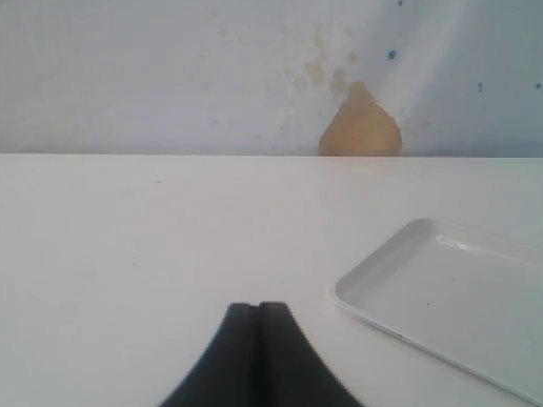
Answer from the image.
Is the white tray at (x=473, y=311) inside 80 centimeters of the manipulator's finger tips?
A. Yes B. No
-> A
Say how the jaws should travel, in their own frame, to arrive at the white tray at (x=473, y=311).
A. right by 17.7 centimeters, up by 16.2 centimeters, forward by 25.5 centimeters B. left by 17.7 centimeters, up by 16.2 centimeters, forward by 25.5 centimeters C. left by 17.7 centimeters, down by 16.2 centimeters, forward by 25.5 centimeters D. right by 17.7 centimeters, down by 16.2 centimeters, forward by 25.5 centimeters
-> D
